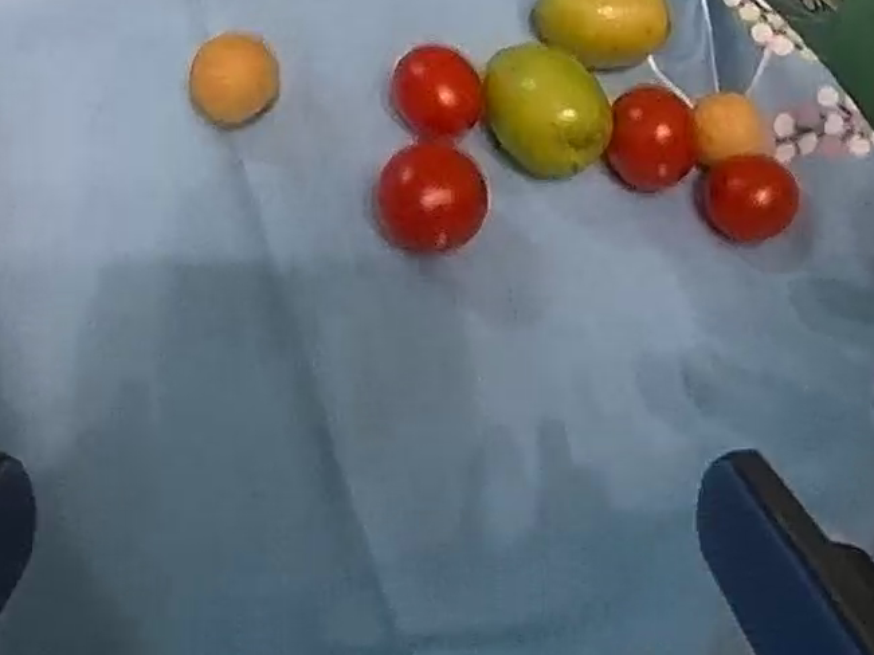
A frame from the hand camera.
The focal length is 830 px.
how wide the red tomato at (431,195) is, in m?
0.03 metres
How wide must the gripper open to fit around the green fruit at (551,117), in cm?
3 centimetres
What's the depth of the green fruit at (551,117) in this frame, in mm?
223 millimetres
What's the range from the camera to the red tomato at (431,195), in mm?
204 millimetres
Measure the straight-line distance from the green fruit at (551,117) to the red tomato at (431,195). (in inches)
2 inches
